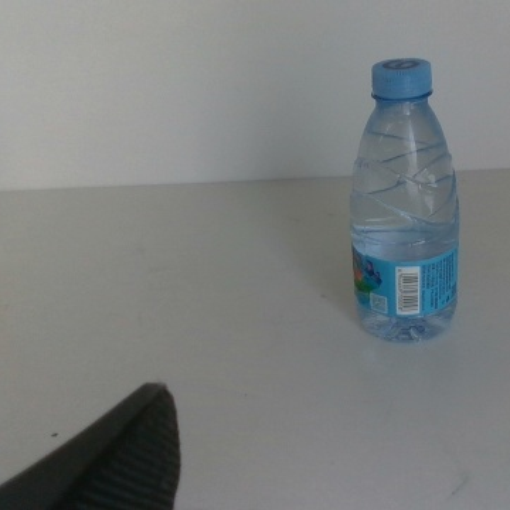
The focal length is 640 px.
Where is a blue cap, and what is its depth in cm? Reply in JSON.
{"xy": [403, 77], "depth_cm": 32.2}
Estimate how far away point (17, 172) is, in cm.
65.0
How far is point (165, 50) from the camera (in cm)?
58.3
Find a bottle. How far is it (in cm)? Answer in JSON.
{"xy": [403, 189], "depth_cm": 35.1}
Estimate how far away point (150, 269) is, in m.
0.505
